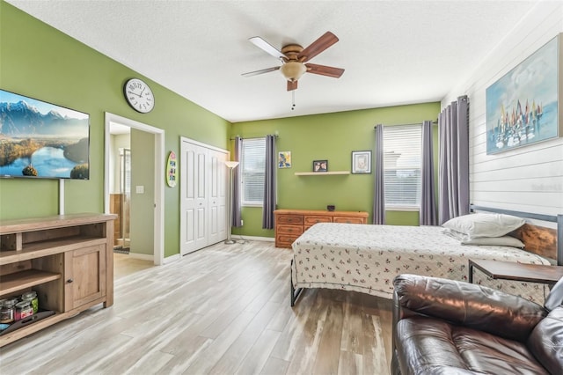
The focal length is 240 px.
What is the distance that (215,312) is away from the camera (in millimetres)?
2324

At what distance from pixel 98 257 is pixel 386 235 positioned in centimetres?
306

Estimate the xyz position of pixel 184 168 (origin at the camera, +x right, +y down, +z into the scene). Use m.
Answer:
(-1.74, -0.34, 4.32)

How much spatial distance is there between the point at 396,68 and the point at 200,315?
3.72 meters

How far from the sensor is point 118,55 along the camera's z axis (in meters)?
2.92

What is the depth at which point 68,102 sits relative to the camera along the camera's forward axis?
2.54 meters

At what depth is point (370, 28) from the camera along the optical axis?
2396mm

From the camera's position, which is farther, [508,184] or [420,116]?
[420,116]

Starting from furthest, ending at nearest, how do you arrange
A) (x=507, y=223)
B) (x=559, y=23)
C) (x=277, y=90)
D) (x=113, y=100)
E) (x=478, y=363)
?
(x=277, y=90), (x=113, y=100), (x=507, y=223), (x=559, y=23), (x=478, y=363)

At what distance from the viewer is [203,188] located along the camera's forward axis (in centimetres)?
484

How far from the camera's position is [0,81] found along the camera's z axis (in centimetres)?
204

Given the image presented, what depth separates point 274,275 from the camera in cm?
330

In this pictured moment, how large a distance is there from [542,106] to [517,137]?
0.37 meters

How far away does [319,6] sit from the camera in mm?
2113

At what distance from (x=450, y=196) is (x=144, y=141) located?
5011 mm

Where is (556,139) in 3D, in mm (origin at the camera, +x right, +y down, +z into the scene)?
(2098, -366, 1839)

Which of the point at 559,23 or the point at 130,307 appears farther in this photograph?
the point at 130,307

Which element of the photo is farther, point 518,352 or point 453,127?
point 453,127

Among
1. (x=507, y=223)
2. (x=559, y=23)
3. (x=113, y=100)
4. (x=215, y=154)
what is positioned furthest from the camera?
(x=215, y=154)

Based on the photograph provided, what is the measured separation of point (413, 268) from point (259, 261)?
2.40m

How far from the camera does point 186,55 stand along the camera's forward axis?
292cm

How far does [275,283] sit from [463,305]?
210 cm

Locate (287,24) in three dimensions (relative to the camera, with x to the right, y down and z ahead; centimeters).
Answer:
(6, -158, 233)
